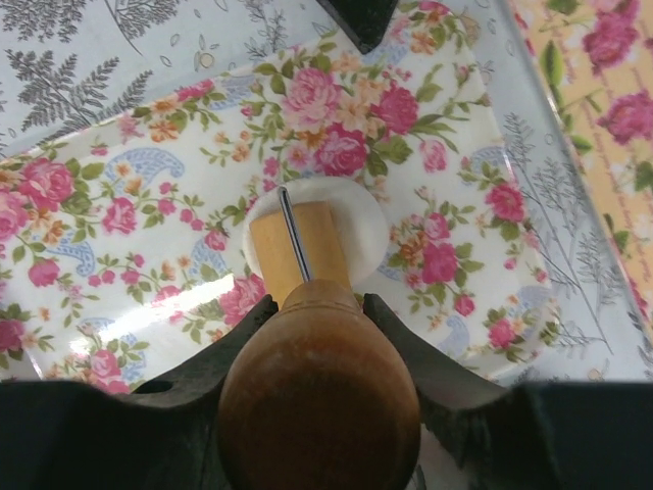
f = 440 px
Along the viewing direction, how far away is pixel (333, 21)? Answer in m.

0.244 m

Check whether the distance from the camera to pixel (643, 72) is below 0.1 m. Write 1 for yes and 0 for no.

0

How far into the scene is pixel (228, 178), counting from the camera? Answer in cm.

24.1 cm

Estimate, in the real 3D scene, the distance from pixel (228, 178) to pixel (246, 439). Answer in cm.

19.2 cm

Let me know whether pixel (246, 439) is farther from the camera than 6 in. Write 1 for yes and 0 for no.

0

